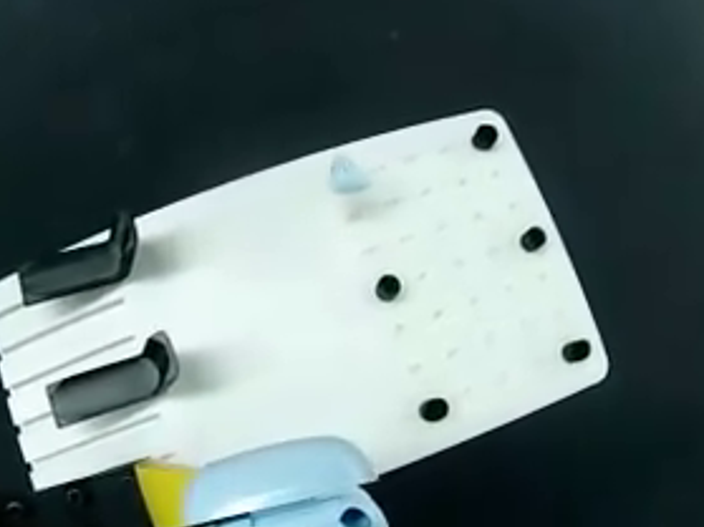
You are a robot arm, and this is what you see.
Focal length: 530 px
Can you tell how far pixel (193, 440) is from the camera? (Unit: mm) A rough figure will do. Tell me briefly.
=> Its depth is about 228 millimeters.
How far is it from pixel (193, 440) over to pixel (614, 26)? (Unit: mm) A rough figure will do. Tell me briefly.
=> About 384 millimeters.
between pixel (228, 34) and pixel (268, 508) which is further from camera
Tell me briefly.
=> The farther one is pixel (228, 34).
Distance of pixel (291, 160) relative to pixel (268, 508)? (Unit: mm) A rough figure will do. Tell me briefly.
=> Looks like 201 millimeters.
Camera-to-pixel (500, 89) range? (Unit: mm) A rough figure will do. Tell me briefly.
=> Looks like 301 millimeters.
